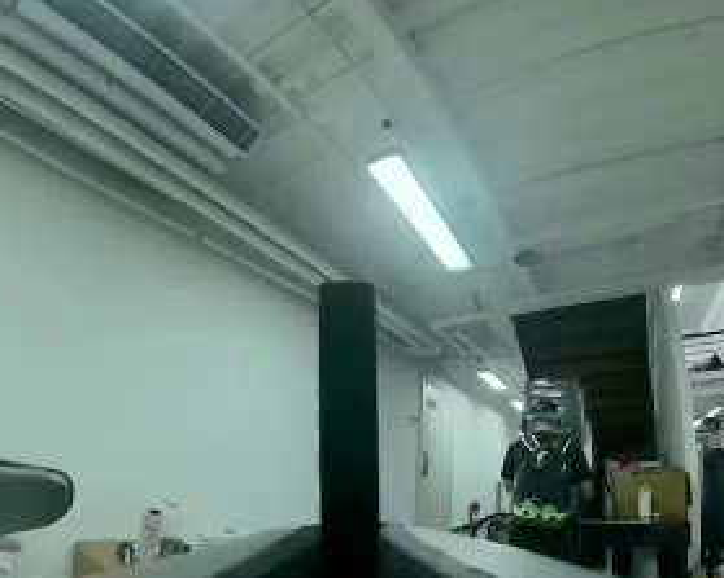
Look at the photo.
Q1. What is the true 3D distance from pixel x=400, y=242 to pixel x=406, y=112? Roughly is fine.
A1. 1.2 meters

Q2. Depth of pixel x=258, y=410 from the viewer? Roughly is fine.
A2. 2.4 meters

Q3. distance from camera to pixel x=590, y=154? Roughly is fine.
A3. 2.0 meters

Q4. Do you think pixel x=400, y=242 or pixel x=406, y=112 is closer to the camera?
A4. Pixel x=406, y=112

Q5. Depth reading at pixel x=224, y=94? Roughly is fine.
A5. 1.8 meters

